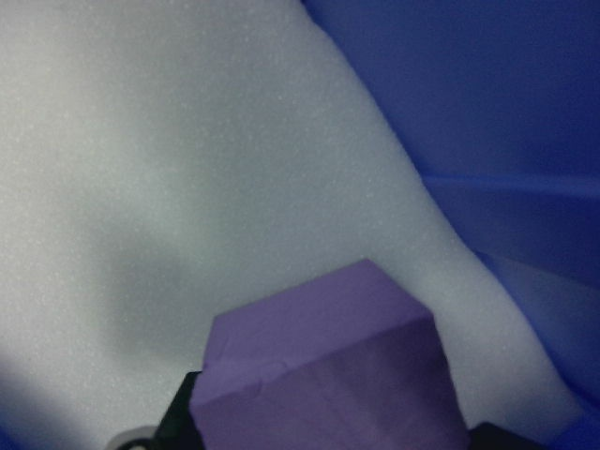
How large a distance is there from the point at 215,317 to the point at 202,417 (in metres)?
0.049

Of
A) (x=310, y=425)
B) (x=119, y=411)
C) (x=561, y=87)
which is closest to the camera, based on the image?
(x=561, y=87)

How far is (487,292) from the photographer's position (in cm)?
16.1

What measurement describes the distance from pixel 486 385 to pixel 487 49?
0.095 metres

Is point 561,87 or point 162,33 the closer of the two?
point 561,87

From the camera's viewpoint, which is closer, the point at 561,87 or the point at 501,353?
the point at 561,87

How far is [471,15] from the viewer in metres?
0.081

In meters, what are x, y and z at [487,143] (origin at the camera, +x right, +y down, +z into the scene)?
(0.043, -0.019, 0.102)

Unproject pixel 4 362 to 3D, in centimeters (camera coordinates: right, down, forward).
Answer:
(-10.5, 4.8, 15.1)

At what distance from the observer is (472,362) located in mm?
167

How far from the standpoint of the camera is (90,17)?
13.6 centimetres

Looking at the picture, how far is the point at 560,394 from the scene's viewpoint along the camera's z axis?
0.167 m

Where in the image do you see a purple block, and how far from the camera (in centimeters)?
(328, 375), 11.3 centimeters

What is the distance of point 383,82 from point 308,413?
9.7 cm

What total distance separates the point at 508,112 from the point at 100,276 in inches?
5.29

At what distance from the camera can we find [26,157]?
141mm

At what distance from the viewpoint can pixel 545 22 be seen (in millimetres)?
68

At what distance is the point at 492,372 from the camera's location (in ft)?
0.549
